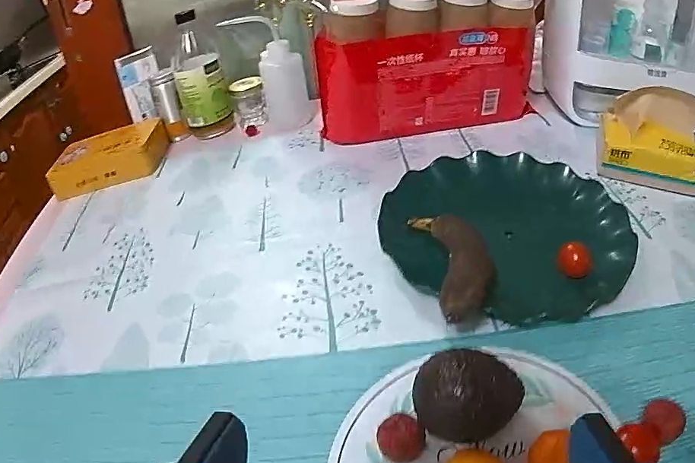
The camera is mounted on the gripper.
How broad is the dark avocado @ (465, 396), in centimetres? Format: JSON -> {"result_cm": 6.3}
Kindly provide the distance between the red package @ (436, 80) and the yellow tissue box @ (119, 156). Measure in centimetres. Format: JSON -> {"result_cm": 43.7}
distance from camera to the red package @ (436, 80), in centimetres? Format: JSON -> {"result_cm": 52.9}
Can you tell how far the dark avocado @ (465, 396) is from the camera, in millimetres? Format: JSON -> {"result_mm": 267}
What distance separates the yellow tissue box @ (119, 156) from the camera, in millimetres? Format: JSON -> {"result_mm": 542}
